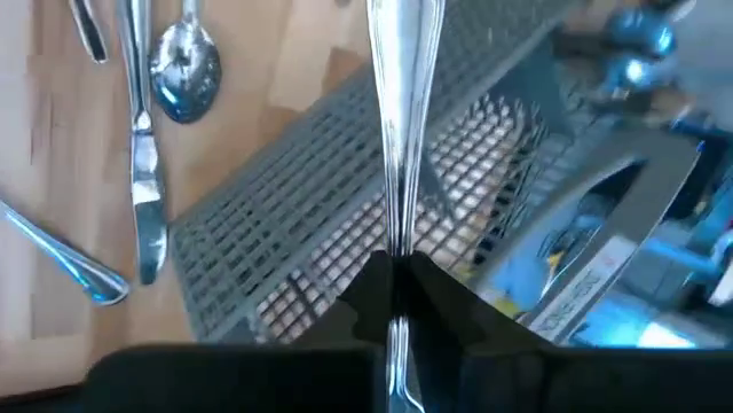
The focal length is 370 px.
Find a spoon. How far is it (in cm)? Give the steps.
Position in the image: (184, 57)
Opposite edges: (150, 67), (219, 56)
Size in pixels = sqrt((219 - 150)^2 + (67 - 56)^2) = 70 px
Real size ≈ 4.1 cm
Distance from the camera = focal length * real size / size in pixels = 370 * 4.1 / 70 = 21.7 cm
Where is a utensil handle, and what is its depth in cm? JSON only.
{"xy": [133, 32], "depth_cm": 20.1}
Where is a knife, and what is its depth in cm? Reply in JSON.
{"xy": [141, 158], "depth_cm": 22.7}
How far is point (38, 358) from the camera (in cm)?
23.2
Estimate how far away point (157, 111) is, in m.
0.22
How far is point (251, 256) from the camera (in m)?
0.19
